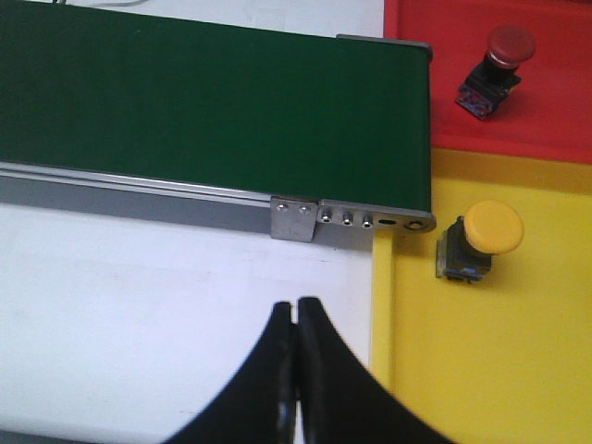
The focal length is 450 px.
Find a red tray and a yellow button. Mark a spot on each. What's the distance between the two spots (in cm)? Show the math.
Red tray: at (543, 122), depth ~ 42.9 cm
Yellow button: at (494, 228), depth ~ 29.7 cm
Difference across the image ~ 14.0 cm
Depth difference = 42.9 - 29.7 = 13.2 cm
Total distance = sqrt(difference across the image**2 + depth difference**2) = sqrt(14.0**2 + 13.2**2) = 19.2 cm
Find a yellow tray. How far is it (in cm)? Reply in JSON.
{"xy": [487, 358], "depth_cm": 33.2}
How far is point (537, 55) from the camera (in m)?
0.468
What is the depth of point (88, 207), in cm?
37.6
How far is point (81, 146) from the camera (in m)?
0.319
